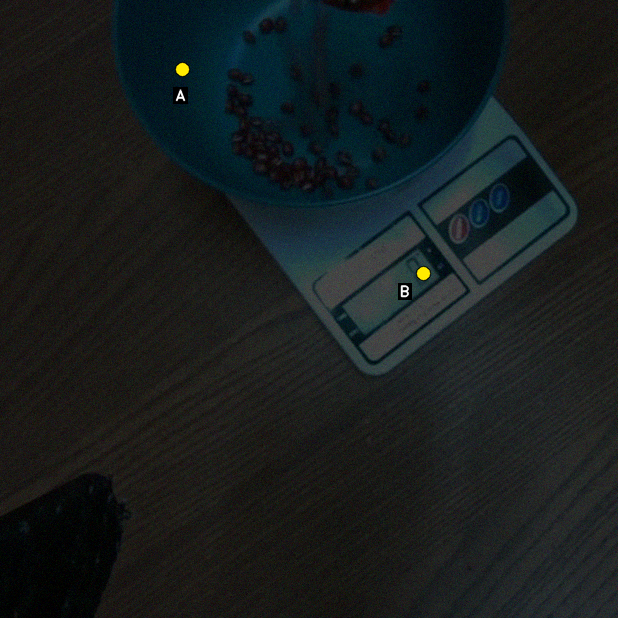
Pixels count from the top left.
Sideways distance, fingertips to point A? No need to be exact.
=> Left: 4 in
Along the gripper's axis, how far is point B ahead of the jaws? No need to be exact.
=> 8 in
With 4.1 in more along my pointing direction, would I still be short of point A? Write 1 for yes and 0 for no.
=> 1
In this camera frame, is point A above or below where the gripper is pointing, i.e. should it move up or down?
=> Up
